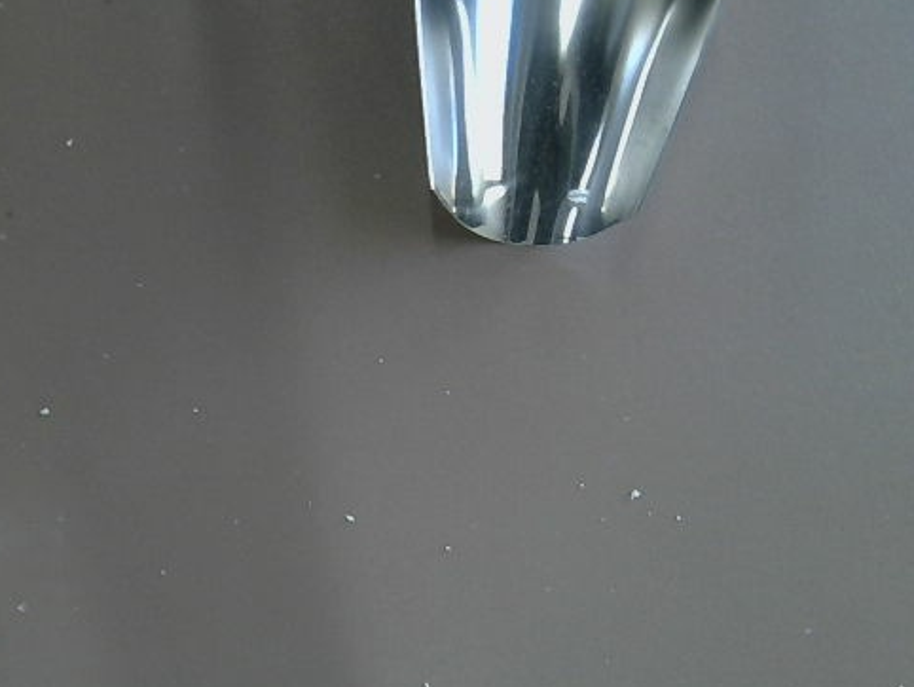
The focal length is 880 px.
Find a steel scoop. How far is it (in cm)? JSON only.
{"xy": [556, 73], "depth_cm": 27.9}
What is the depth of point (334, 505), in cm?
32.0
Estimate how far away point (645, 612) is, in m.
0.32
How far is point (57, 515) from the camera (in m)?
0.33
